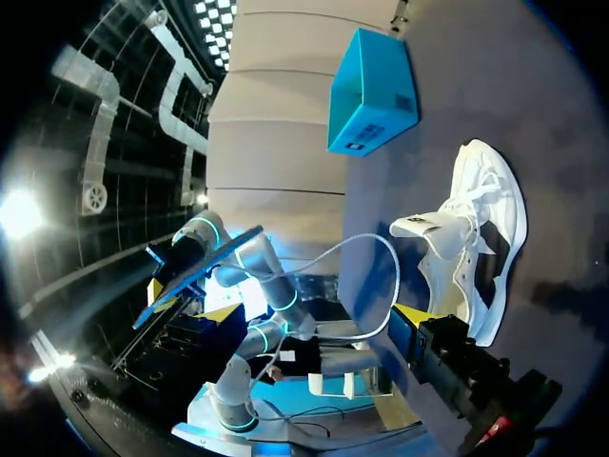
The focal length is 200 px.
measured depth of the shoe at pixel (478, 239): 0.16 meters
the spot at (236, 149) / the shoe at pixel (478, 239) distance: 1.95 meters
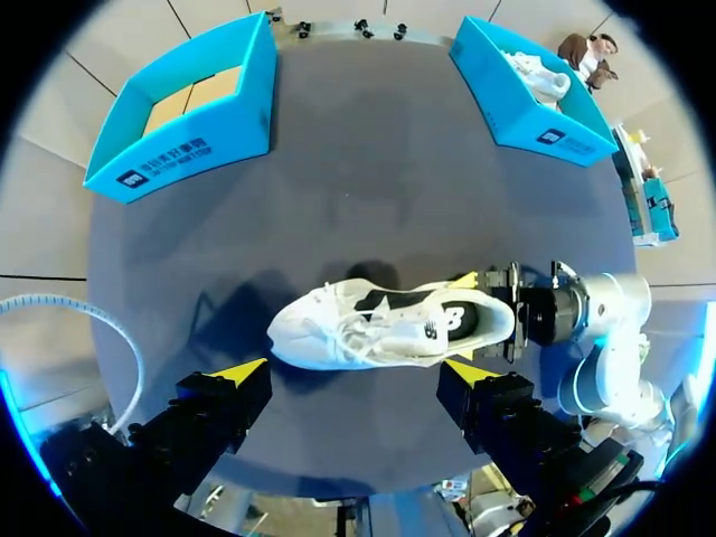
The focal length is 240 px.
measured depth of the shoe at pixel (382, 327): 0.23 meters
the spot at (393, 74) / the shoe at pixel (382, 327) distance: 0.47 meters
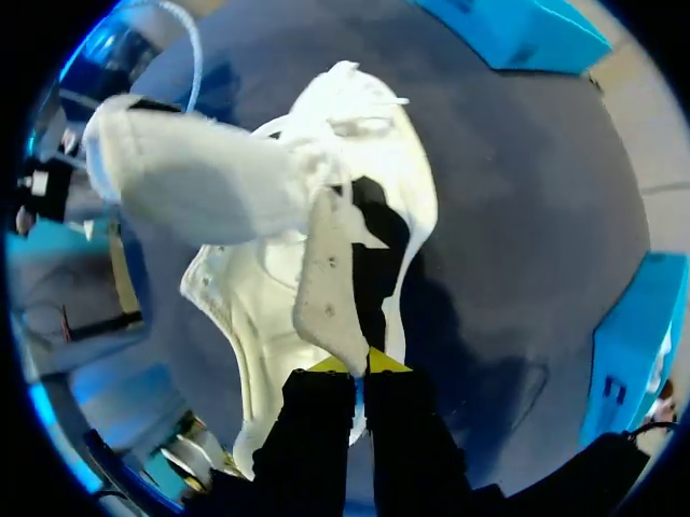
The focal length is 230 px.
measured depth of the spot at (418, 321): 0.21 meters
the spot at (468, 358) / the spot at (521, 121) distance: 0.29 meters
